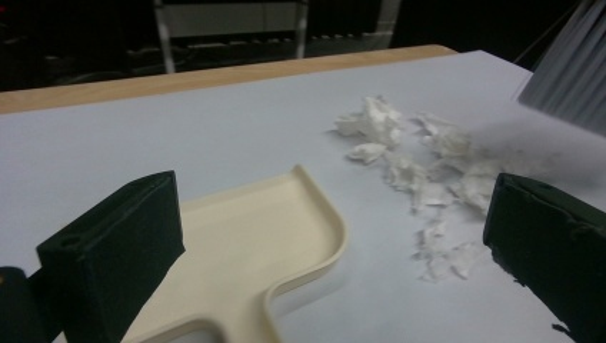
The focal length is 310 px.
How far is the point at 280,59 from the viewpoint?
81.39 inches

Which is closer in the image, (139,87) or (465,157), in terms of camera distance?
(465,157)

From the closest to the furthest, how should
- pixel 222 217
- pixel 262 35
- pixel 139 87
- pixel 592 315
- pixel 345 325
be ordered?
pixel 592 315 → pixel 345 325 → pixel 222 217 → pixel 139 87 → pixel 262 35

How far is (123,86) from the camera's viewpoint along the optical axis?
1.352 feet

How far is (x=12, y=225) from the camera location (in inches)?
8.44

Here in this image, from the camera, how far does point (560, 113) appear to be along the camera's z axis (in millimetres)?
198

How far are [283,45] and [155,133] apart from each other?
6.886 ft

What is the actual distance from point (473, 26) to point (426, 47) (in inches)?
27.32

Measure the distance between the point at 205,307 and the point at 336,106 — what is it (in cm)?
27.7

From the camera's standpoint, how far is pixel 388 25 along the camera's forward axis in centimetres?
246.3

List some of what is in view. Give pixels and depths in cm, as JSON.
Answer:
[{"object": "dustpan", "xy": [265, 236], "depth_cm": 22.5}]

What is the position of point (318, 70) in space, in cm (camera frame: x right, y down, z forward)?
(2.5, -16.8, 51.4)

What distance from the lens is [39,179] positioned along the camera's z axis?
249 mm

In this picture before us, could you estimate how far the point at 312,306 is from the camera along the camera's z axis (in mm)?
190

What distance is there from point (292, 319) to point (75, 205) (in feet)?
0.60

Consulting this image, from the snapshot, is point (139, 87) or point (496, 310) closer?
point (496, 310)

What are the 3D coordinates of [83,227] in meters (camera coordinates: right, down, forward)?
(-0.044, 0.011, 0.061)

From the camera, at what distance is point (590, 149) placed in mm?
361
